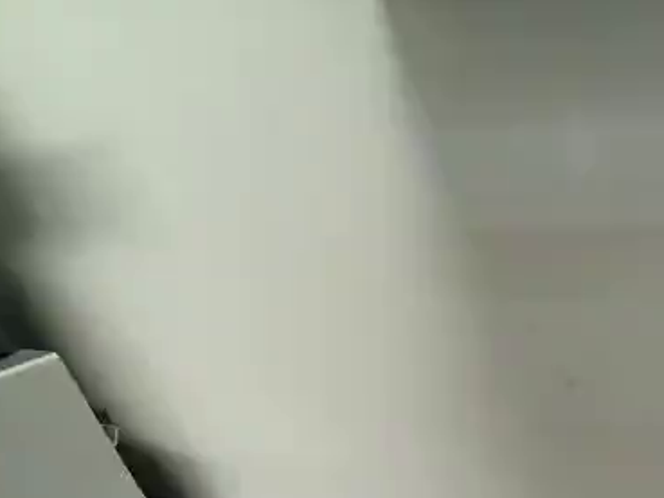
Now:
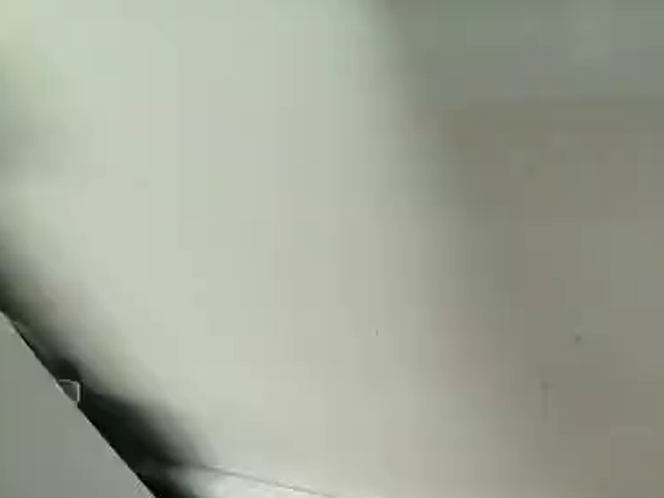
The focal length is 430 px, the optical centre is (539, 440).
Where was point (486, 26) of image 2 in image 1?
[501, 146]
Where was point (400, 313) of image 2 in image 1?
[420, 365]
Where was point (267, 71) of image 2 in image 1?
[326, 174]
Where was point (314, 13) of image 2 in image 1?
[368, 134]
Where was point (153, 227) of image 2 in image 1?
[211, 293]
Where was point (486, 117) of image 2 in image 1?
[499, 210]
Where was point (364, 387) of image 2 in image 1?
[382, 432]
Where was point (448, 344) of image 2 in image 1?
[461, 391]
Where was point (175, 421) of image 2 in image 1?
[198, 468]
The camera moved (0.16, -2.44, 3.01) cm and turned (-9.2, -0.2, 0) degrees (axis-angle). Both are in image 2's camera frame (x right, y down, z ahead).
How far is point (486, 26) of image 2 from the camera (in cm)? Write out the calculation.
Same point in image 1: (501, 146)
Lens distortion: too large to triangulate
Estimated depth ~ 17.0 cm
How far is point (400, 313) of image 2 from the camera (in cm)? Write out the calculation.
Same point in image 1: (420, 365)
Lens distortion: small
Without the rotation = (420, 365) rotated by (9.2, 0.2, 0) degrees = (417, 291)
Shift in y = 291 - 313 = -22 px
Pixels from centre = 291 - 440 = -149 px
Depth = (focal length * move down - pixels from centre * move ahead) / shift = (430 * (-2.44) - (-149) * 3.01) / (-22) = (-1049.2 - (-448.49)) / (-22) = -600.71 / (-22) = 27.3 cm
